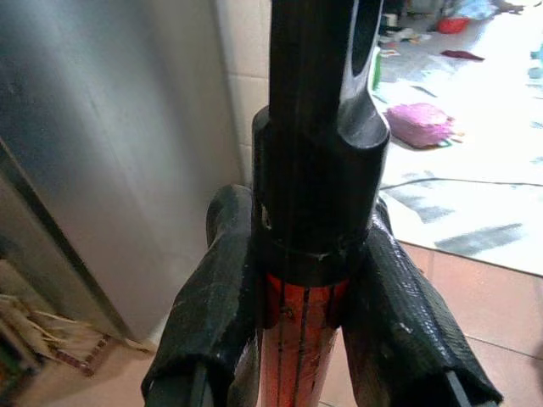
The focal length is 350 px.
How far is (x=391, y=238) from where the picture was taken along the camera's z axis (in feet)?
0.24

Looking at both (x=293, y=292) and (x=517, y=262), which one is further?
(x=517, y=262)

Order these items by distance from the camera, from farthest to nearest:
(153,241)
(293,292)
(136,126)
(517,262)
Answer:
1. (517,262)
2. (153,241)
3. (136,126)
4. (293,292)

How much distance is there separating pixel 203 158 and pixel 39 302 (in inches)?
20.46

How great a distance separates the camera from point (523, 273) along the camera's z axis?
995 millimetres

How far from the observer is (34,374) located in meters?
0.86

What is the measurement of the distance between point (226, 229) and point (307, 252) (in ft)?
0.07

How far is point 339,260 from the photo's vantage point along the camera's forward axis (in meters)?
0.07

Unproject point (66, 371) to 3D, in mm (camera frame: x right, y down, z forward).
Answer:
(-521, 422, 867)

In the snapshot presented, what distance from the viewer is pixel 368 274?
6.6 centimetres

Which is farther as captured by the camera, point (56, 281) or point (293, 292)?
point (56, 281)

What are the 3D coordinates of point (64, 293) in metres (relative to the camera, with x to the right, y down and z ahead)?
(-0.467, 0.201, 0.770)

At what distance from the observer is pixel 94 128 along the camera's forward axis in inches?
22.57

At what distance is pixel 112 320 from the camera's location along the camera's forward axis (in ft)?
2.51

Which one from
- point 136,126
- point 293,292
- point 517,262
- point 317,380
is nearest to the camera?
point 293,292

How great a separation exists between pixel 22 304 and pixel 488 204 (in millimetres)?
1405

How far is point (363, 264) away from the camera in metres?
0.07

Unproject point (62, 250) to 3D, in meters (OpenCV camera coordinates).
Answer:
(-0.375, 0.083, 0.610)

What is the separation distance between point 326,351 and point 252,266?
0.04 meters

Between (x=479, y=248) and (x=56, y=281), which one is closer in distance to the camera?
(x=56, y=281)

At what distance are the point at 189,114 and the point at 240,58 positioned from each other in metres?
0.25

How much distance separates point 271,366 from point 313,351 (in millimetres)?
15

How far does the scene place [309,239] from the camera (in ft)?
0.20
